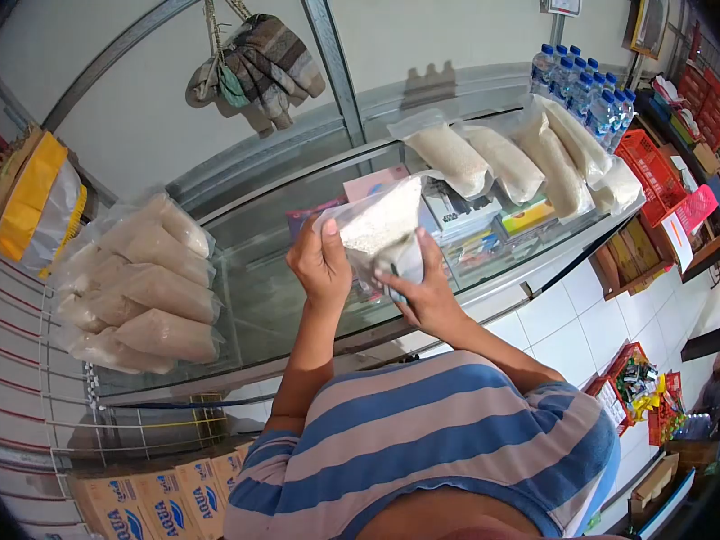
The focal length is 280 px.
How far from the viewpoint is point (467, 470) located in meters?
0.176

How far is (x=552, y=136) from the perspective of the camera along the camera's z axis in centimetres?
39.3

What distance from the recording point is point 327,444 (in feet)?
0.808

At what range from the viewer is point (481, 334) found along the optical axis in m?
0.402

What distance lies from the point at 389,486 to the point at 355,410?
10.7 cm

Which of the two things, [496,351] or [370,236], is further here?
[496,351]

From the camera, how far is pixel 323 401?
0.318m

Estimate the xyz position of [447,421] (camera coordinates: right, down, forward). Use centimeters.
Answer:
(8.5, 14.5, 22.7)

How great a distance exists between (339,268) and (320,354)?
0.463 ft

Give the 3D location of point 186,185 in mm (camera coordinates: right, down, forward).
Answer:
(-813, -389, 1071)

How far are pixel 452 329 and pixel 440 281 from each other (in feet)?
0.254

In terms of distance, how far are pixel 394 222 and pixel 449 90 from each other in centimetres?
112.1

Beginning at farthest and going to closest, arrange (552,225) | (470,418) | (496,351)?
(552,225), (496,351), (470,418)

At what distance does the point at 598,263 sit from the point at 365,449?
181.9 cm

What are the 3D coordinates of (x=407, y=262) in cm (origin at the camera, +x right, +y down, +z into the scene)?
(6.0, -0.9, 34.4)

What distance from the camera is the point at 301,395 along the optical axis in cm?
37.8

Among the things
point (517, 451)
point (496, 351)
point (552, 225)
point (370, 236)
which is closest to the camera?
point (517, 451)

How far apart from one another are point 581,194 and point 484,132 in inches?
10.03

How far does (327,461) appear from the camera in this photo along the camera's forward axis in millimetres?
224

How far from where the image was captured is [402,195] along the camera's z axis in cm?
31.8

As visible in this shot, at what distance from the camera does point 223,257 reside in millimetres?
762

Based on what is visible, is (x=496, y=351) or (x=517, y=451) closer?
(x=517, y=451)
